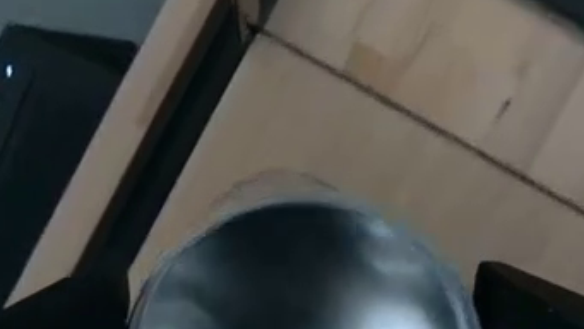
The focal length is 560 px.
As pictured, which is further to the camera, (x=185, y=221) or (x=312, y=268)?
(x=185, y=221)

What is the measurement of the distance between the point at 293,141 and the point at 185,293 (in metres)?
0.103

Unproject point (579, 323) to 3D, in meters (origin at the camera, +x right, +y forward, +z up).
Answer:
(0.041, 0.080, -0.023)

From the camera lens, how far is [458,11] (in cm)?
24.3

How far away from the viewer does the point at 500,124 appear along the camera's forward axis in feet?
0.803

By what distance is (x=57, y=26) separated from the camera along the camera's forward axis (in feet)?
3.454

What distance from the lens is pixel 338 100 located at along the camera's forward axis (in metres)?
0.197

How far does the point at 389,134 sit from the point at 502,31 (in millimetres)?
86

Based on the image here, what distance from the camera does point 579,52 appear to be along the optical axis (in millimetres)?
246

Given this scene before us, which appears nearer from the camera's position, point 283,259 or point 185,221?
point 283,259

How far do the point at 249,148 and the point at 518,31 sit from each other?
0.132 m

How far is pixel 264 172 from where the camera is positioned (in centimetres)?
19.2

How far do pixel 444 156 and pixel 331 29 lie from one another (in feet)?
0.256

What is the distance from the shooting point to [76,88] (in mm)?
581

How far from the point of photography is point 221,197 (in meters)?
0.193

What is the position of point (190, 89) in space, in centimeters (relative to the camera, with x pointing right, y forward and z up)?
(-3.9, 21.1, 2.8)

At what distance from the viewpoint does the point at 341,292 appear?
0.100 m

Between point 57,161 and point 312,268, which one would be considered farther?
point 57,161

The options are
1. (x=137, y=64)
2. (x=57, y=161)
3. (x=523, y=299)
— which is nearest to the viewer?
(x=523, y=299)

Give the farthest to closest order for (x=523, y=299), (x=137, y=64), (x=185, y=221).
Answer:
(x=137, y=64) > (x=185, y=221) > (x=523, y=299)

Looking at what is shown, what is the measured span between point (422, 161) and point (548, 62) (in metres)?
0.091

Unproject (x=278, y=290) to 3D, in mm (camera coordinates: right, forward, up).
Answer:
(-3, 99, -23)

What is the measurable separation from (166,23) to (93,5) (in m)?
0.933
